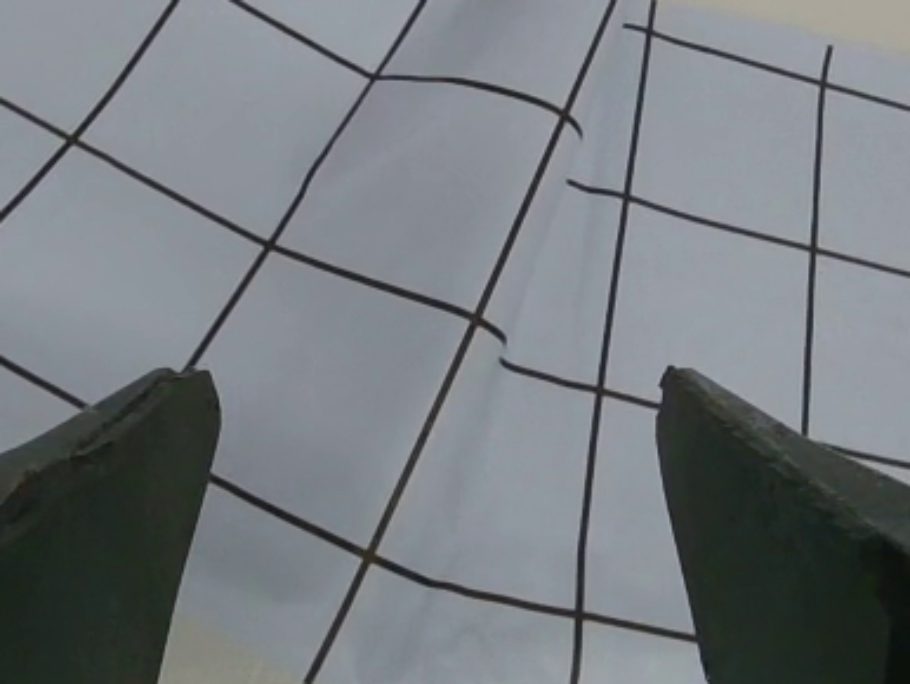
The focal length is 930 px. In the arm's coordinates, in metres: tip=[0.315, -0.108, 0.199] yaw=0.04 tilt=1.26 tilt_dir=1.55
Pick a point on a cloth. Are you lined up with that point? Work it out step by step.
Cloth: at (387, 163)
Going straight down, the gripper lands at: (335, 520)
Gap right in the picture: about 0.015 m
Gap up in the picture: about 0.138 m
Picture right, in the arm's axes = (cos(yaw), sin(yaw)) = (cos(0.04), sin(0.04)) = (0.999, 0.040)
Picture up, in the arm's axes = (-sin(yaw), cos(yaw)) = (-0.040, 0.999)
Move = gap right * picture right + gap up * picture up = 0.015 * (0.999, 0.040) + 0.138 * (-0.040, 0.999) = (0.009, 0.138) m
New position = tip + move = (0.315, -0.108) + (0.009, 0.138) = (0.324, 0.030) m
Distance to move = sqrt(0.009^2 + 0.138^2) = 0.138 m
Lined up (within 0.02 m)? 0.138 >= 0.02, so no
